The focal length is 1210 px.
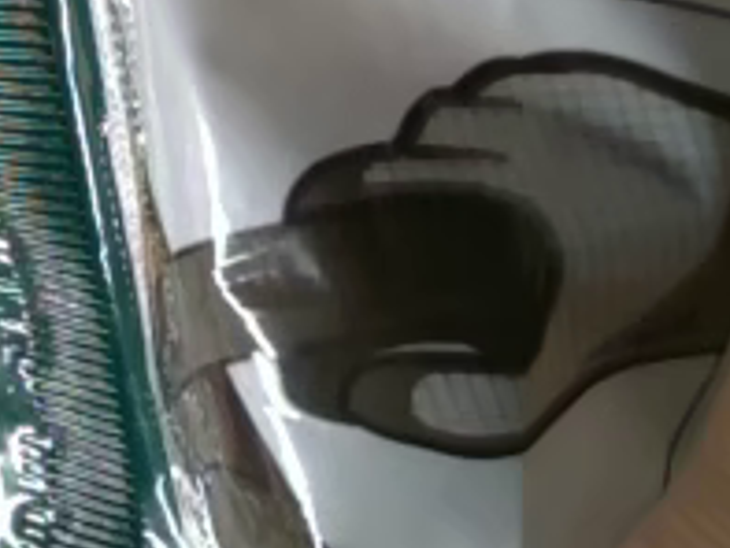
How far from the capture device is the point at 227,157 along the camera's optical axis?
67 millimetres

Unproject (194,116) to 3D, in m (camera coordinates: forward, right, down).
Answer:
(0.067, -0.010, -0.009)

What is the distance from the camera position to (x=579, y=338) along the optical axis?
0.067 meters

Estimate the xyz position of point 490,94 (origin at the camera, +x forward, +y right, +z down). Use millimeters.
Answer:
(64, 7, -9)

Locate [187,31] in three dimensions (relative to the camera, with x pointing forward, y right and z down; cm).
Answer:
(6.6, -1.0, -1.3)

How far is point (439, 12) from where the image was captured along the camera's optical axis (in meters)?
0.063

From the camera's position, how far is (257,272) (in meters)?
0.068

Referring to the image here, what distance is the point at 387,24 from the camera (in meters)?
0.063

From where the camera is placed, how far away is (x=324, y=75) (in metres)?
0.064

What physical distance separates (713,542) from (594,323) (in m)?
0.204

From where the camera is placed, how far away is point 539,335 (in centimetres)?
6.7

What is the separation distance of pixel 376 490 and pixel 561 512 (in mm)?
11

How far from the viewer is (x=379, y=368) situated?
67 mm

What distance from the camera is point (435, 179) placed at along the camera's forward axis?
0.213ft
